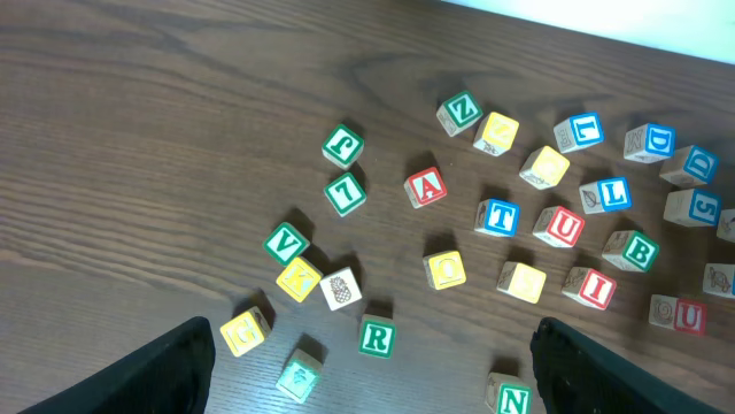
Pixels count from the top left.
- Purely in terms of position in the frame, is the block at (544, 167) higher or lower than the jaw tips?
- The block at (544, 167) is higher in the frame.
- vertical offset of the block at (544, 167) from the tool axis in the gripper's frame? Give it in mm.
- The gripper's vertical error to the block at (544, 167), expressed in its own frame, is 52 mm down.
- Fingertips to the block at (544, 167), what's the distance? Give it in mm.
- The block at (544, 167) is 324 mm away.
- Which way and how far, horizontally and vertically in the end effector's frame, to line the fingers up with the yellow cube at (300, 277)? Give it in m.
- In the tool frame, pointing the fingers straight at the yellow cube at (300, 277) calls for a shift of 0.063 m to the left and 0.133 m down.
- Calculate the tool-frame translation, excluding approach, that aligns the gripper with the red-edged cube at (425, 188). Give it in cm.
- Move the gripper 5.3 cm to the right and 6.7 cm down.
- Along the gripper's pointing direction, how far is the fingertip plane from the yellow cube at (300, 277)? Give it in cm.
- The yellow cube at (300, 277): 20.4 cm.
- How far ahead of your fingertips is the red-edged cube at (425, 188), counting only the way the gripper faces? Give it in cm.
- Approx. 25.4 cm.
